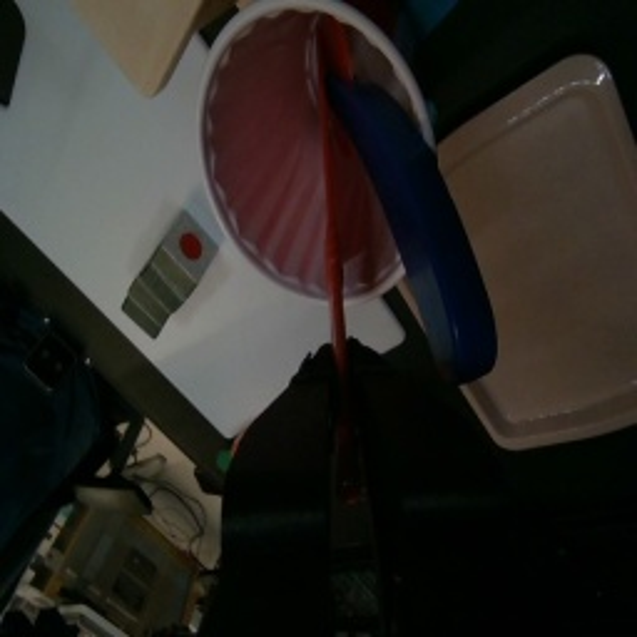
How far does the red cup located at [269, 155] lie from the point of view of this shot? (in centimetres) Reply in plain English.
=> Somewhere near 21 centimeters.
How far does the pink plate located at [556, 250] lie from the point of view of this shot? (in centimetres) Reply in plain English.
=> Somewhere near 26 centimeters.
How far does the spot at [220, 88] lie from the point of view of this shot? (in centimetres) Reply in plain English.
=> Somewhere near 17 centimeters.
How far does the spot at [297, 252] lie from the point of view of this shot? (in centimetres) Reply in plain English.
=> Somewhere near 22 centimeters.
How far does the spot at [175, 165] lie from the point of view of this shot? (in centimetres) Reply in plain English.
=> Somewhere near 31 centimeters.
